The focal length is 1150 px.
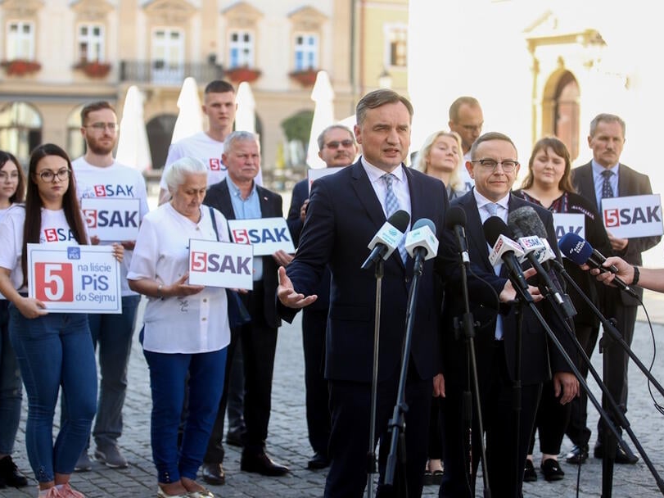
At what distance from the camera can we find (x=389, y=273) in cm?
542

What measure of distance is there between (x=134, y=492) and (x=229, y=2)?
55.5 meters

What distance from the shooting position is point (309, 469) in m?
8.13

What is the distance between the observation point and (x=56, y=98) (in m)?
58.5

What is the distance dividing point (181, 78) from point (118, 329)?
2073 inches

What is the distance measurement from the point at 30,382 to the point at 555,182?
3.77m

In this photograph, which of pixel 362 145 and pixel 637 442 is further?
pixel 362 145

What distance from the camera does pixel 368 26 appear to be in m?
62.0

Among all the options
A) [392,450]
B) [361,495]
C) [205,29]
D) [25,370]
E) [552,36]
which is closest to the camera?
[392,450]

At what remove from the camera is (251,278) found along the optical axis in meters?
7.46

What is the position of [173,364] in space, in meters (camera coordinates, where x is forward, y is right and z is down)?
(7.08, -0.97, 0.71)

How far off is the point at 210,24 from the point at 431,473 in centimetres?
5497

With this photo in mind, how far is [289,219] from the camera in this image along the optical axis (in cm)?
872

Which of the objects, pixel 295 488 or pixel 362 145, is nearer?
pixel 362 145

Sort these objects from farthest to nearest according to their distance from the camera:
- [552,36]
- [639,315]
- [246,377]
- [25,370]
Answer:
[552,36], [639,315], [246,377], [25,370]

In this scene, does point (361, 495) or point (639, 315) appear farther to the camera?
point (639, 315)

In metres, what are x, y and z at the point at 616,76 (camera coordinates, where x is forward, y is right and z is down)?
(25.10, 6.19, -3.74)

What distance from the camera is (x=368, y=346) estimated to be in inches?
213

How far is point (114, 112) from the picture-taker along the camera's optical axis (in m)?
8.56

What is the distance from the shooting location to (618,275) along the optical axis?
5.45m

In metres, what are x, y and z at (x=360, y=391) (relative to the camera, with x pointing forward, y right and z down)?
(5.47, 0.14, 0.68)

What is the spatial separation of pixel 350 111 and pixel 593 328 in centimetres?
5381

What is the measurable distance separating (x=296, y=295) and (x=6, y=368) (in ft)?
11.1
